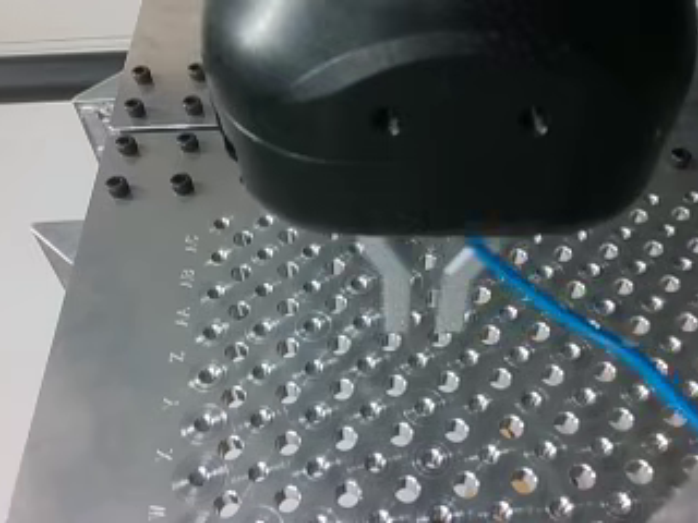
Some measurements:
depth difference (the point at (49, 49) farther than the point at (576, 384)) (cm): 20
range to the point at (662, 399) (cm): 24
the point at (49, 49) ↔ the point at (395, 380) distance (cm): 35
